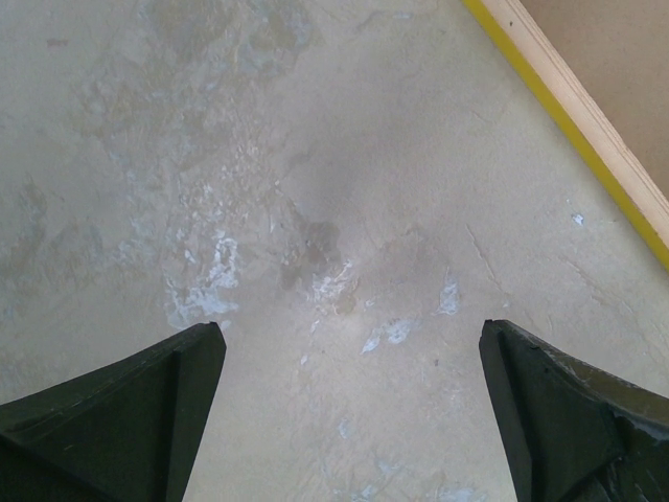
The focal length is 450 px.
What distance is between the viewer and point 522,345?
11.5 centimetres

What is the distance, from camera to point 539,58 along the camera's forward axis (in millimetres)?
230

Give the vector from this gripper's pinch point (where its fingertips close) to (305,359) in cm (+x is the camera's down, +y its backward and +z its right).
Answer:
(4.0, -13.1, -2.4)

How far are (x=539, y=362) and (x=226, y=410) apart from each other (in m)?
0.235

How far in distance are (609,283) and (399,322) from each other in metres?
0.126

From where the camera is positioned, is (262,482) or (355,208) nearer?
(355,208)

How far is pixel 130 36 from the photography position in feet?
0.855

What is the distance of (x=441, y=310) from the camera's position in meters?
0.264

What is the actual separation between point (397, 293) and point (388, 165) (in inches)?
2.94

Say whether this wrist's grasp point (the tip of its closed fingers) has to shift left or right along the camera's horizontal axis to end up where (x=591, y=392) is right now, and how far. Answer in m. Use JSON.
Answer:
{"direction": "right", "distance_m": 0.042}

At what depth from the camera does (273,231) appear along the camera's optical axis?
26.8cm

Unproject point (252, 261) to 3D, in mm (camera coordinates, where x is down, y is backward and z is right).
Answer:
(7, -273, -48)

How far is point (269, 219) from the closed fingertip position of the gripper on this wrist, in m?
0.135

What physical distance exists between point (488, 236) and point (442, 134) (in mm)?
64

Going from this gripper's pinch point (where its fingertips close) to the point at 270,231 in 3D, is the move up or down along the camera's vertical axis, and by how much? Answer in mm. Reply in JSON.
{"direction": "up", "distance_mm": 38}

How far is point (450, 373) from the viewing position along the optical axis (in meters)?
0.269

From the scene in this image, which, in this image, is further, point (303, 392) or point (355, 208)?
point (303, 392)

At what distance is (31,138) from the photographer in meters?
0.277

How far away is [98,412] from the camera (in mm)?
86

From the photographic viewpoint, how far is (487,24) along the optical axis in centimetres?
23.3

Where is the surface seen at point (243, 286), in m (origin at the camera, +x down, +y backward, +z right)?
(0.021, -0.276, -0.054)

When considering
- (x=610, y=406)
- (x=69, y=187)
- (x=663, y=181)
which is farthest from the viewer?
(x=69, y=187)

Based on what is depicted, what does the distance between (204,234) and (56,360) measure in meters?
0.128

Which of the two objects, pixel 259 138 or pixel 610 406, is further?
pixel 259 138

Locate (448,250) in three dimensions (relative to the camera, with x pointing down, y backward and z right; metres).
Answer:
(0.000, -0.257, 0.067)

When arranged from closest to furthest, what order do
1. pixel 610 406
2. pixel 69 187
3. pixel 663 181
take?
pixel 610 406, pixel 663 181, pixel 69 187

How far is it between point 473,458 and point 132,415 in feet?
0.794
